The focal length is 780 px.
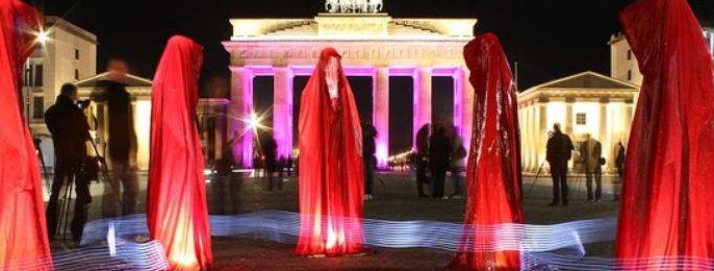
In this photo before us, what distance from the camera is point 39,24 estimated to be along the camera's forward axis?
5511 mm

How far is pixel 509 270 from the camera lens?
676cm

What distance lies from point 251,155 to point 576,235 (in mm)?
58837

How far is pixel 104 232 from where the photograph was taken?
10056 mm

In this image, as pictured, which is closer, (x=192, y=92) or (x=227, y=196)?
(x=192, y=92)

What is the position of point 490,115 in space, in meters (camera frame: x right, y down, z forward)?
(1.19, -0.18, 6.98)

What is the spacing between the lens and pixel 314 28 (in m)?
69.5

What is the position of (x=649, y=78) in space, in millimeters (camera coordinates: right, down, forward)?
(1960, -380, 5269)

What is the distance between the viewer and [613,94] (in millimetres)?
66345

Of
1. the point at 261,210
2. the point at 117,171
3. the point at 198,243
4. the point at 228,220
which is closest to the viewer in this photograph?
the point at 198,243

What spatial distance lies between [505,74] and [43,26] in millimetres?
3873

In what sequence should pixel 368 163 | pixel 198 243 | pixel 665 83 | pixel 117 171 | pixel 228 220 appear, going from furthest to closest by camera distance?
pixel 368 163 > pixel 228 220 > pixel 117 171 > pixel 198 243 > pixel 665 83

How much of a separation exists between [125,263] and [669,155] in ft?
16.8

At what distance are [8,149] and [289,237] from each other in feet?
18.9

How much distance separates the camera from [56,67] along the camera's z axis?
247ft

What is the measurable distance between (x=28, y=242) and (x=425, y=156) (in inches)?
620

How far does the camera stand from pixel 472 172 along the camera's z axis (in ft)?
23.4

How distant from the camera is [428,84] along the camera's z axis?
2779 inches

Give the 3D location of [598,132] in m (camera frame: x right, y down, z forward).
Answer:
(20.50, -0.22, 66.62)

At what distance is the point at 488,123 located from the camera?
6.97 meters

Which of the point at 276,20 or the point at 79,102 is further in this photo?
the point at 276,20

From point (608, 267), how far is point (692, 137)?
2668 mm

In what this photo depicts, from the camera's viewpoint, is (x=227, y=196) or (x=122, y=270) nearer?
(x=122, y=270)
